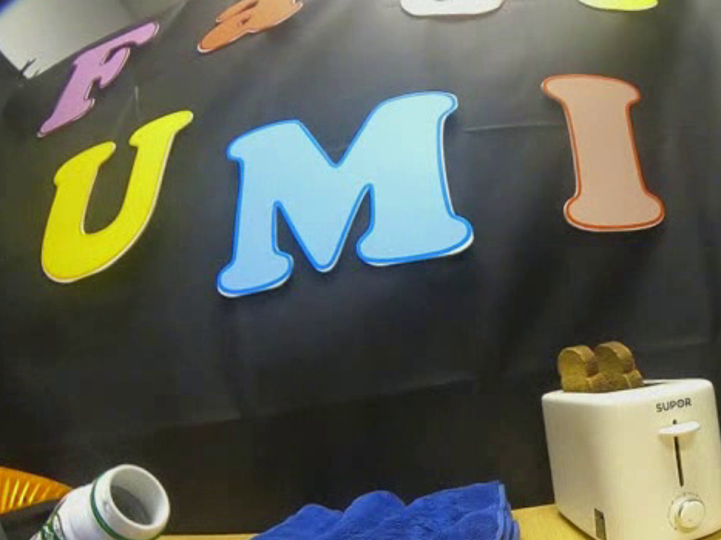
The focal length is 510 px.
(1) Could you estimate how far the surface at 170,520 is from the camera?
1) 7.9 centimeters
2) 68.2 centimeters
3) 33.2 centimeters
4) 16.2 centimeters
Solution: 2) 68.2 centimeters
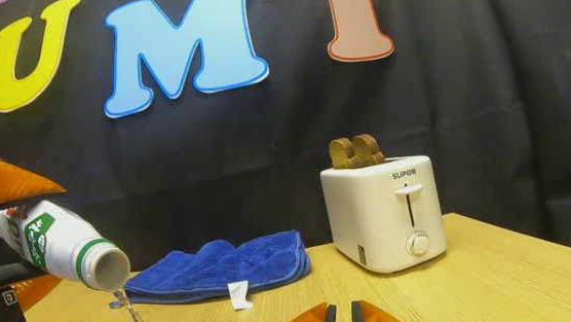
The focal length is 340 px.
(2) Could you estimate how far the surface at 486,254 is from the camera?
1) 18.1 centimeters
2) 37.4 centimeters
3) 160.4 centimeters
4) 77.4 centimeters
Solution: 2) 37.4 centimeters
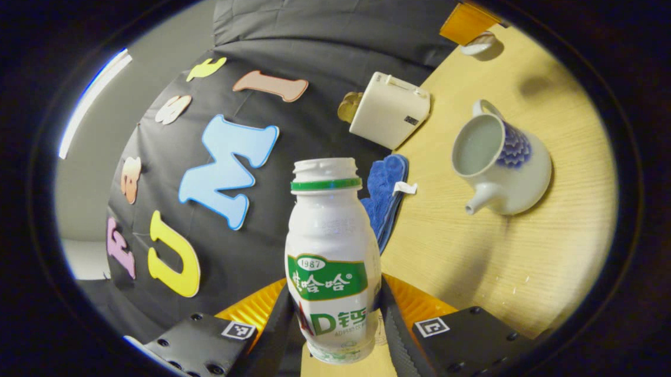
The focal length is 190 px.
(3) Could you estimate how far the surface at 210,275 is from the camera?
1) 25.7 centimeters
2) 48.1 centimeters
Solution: 2) 48.1 centimeters
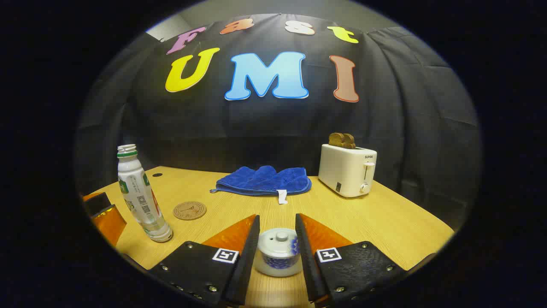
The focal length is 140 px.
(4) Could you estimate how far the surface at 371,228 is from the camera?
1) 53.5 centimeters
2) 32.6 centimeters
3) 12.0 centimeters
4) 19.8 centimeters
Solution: 4) 19.8 centimeters
